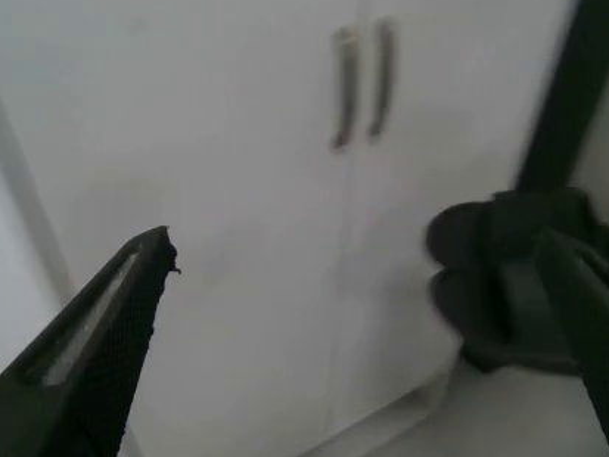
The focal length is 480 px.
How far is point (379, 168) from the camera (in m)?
0.330
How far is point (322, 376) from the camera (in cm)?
42.5
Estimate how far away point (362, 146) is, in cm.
30.9
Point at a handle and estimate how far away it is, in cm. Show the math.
Pixel: (345, 36)
Edge pixels: (344, 146), (346, 28)
Span in pixels = √((346 - 344)² + (146 - 28)²) = 118 px
True span ≈ 6.6 cm
Distance = focal length · true span / span in pixels = 480 · 6.6 / 118 = 26.8 cm
